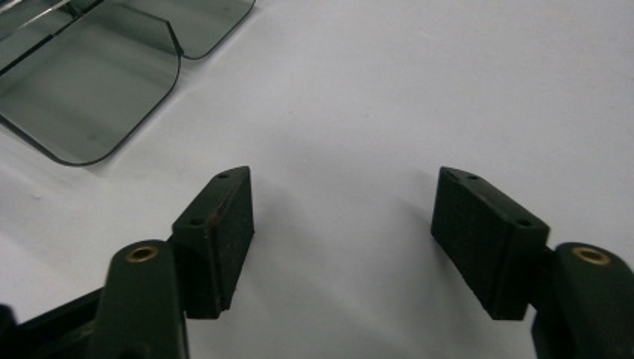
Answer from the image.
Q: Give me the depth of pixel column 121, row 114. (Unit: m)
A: 0.129m
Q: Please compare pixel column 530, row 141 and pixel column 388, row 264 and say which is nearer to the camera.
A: pixel column 388, row 264
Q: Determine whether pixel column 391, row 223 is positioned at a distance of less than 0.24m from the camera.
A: yes
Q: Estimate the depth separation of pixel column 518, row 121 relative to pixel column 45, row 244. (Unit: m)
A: 0.022m
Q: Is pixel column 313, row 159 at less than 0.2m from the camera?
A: yes
